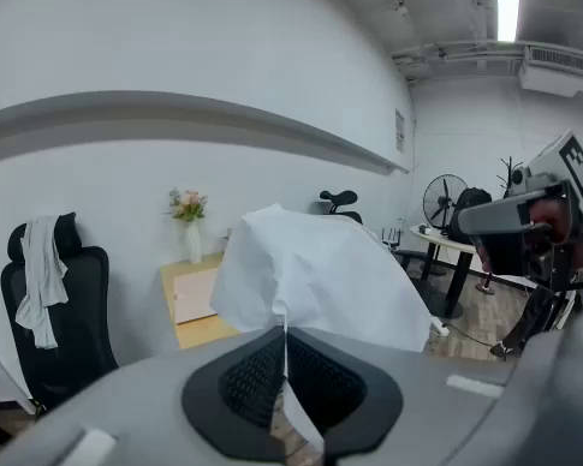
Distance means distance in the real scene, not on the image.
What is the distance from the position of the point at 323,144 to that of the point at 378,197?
4.073 ft

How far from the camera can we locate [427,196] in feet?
7.311

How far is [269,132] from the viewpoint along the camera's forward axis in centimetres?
105.5

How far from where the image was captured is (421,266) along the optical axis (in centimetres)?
255.4

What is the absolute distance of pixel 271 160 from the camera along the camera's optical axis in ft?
3.620

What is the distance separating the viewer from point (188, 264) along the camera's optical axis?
81.0cm

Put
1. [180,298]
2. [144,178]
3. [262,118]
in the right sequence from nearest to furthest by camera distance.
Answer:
[180,298], [144,178], [262,118]

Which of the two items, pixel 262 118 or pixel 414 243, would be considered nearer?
pixel 262 118

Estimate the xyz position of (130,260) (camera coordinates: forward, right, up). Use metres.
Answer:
(0.676, -0.759, -0.121)

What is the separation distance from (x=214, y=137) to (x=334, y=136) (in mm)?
869

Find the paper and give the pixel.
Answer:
[309,279]

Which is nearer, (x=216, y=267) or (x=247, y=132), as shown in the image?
(x=216, y=267)

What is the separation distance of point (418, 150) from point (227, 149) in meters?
3.099

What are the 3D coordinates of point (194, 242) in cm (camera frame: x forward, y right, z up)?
(78.9, -45.8, -4.0)

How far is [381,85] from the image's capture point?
65.13 inches

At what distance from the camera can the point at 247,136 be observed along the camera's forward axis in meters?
0.963

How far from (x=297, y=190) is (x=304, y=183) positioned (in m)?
0.089

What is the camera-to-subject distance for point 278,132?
3.592 ft
